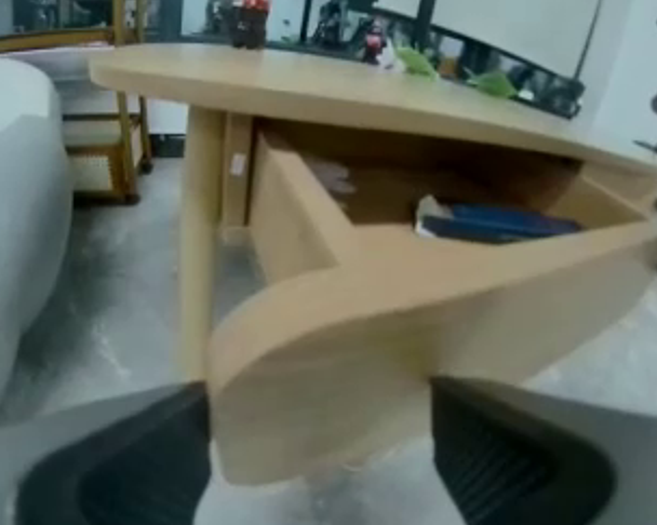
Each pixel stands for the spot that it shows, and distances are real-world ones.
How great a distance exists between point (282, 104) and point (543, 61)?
2311 mm

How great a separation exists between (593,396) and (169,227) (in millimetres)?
1049

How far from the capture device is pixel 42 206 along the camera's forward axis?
0.352 meters

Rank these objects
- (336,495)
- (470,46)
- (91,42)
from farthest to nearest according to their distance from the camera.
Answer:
1. (470,46)
2. (91,42)
3. (336,495)

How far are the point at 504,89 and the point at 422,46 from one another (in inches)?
16.20

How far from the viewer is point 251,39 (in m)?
0.430

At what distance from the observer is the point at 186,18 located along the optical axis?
1059mm

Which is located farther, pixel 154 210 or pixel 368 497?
pixel 154 210

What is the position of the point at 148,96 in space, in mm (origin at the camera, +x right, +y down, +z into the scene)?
(-103, -92, 154)

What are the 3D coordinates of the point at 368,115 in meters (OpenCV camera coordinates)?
(0.023, -0.081, 0.167)

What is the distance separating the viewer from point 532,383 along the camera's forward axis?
0.584 metres

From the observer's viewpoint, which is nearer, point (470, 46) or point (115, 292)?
point (115, 292)

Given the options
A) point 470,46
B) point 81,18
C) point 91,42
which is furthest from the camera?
point 470,46

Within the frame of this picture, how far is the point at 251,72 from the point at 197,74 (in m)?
0.056

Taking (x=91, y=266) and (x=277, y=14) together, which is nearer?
(x=91, y=266)

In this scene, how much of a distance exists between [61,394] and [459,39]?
220.1cm

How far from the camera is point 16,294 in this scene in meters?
0.335

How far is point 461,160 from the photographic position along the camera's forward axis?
1.301 ft

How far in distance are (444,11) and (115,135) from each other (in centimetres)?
150.1

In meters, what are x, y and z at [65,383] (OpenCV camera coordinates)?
(-0.396, 0.198, 0.410)

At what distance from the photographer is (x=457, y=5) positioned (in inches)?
48.17

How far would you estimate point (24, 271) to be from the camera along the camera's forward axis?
1.112 ft

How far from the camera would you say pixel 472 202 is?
13.31 inches
